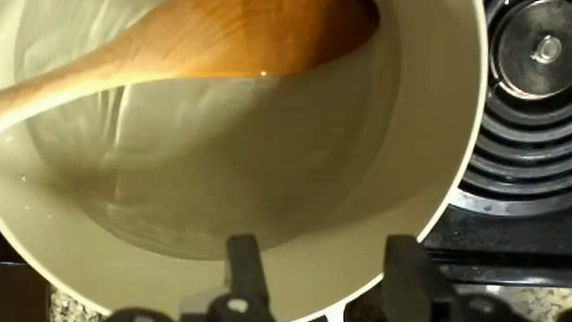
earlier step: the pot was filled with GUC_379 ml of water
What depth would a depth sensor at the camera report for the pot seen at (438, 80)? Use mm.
343 mm from the camera.
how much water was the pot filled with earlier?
it was filled with GUC_379 ml of water.
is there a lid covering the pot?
no, it's open
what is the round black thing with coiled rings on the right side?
it's an electric stove burner.
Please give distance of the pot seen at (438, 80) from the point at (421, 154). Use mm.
They're about 39 mm apart.
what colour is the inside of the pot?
cream or beige
